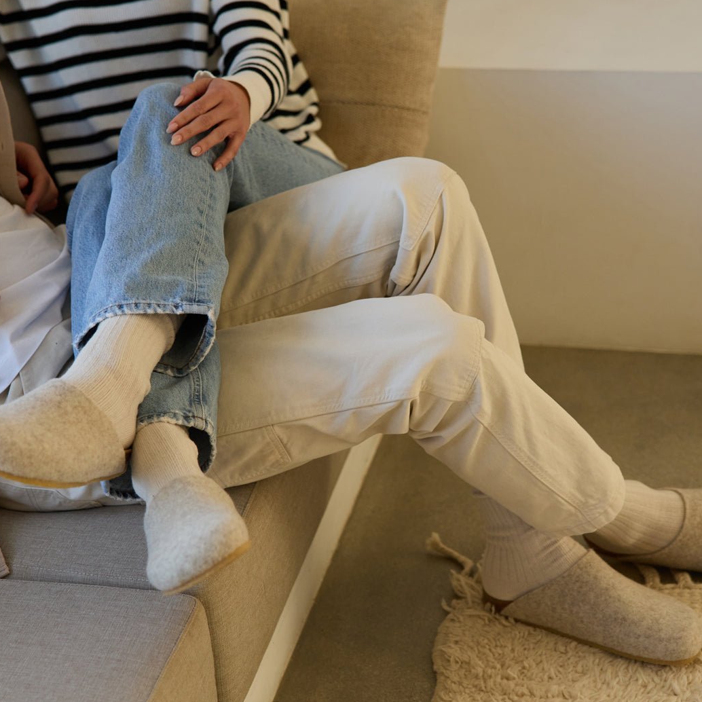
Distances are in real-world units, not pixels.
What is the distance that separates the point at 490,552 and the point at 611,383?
68 cm

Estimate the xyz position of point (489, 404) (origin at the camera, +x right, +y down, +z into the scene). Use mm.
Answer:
(153, 59, 908)

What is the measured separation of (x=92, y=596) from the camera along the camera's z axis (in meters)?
0.84

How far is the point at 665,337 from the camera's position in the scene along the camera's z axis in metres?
1.75

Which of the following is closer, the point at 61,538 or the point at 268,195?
the point at 61,538

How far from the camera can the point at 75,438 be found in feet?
2.33

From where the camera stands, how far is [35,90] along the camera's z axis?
1.29m

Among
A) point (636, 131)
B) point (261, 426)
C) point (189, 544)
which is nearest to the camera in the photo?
point (189, 544)

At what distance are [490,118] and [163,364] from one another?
3.30ft

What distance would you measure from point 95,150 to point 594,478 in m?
0.91

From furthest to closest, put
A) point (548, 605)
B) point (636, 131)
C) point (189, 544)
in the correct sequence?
point (636, 131), point (548, 605), point (189, 544)

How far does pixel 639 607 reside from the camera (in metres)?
1.05

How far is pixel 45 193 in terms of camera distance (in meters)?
1.20

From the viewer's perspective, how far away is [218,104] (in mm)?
1007

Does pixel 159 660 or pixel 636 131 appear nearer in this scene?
pixel 159 660

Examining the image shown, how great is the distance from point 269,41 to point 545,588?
2.92ft

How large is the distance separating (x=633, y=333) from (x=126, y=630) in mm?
1314

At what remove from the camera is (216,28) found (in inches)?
50.0

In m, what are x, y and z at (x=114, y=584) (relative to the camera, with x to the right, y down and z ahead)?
(-0.26, 0.25, 0.87)

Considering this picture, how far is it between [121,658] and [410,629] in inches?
21.6

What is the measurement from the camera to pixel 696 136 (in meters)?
1.52

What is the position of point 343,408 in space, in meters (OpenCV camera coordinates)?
(-0.01, 0.06, 0.90)

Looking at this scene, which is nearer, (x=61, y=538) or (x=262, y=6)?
(x=61, y=538)
